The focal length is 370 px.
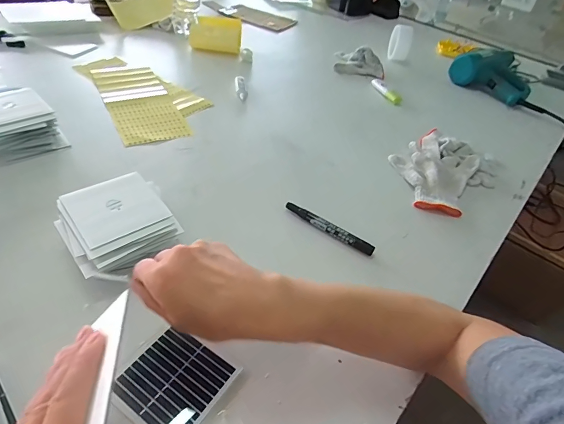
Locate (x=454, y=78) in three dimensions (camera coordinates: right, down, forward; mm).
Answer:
(461, -356, 980)

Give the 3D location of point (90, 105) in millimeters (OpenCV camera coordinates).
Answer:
(-343, -190, 658)

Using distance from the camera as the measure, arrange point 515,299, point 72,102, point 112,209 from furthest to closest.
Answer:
point 515,299
point 72,102
point 112,209

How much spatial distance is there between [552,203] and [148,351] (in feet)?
5.276

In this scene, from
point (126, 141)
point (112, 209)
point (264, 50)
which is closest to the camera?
point (112, 209)

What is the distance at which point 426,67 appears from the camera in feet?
3.333

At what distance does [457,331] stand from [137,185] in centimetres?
36.7

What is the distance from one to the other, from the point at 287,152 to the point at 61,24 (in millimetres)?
685

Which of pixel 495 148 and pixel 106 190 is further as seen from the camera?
pixel 495 148

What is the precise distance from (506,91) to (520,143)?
19.3cm

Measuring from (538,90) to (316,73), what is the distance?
1.933ft

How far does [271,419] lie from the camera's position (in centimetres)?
31.6

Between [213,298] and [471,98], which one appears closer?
[213,298]

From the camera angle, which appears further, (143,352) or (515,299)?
(515,299)

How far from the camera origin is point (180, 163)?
595mm

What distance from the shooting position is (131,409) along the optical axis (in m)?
0.306

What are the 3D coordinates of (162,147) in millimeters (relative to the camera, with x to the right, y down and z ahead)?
(-197, -107, 605)

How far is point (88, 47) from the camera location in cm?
85.4

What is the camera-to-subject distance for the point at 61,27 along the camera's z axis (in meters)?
0.890

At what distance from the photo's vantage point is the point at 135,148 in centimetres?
58.9

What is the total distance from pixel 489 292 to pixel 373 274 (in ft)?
3.828

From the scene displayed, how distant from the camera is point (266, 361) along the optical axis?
1.147ft

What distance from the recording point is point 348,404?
33.1 cm
